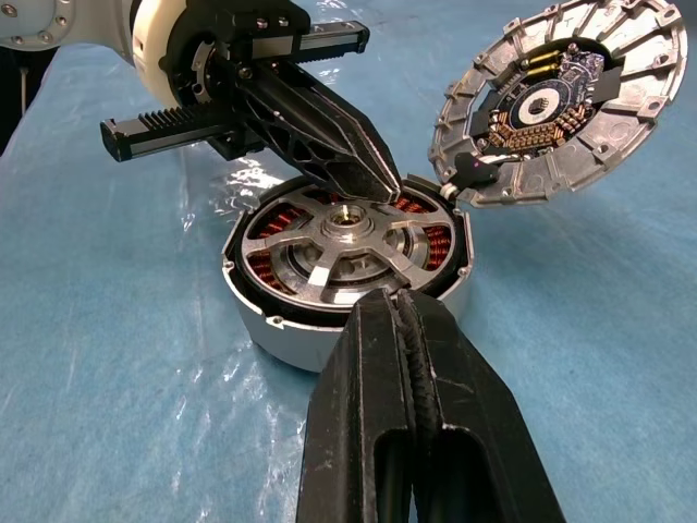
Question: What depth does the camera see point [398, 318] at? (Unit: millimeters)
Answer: 83 millimetres

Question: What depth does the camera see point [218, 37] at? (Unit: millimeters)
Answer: 150 millimetres

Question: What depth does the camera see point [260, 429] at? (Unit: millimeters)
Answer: 143 millimetres

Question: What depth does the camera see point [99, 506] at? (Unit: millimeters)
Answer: 130 millimetres

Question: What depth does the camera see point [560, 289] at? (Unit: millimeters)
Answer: 177 millimetres

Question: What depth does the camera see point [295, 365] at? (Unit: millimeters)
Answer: 152 millimetres

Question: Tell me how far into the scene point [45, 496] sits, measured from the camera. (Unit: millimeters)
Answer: 134 millimetres

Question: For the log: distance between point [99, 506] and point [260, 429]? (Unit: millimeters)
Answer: 52 millimetres

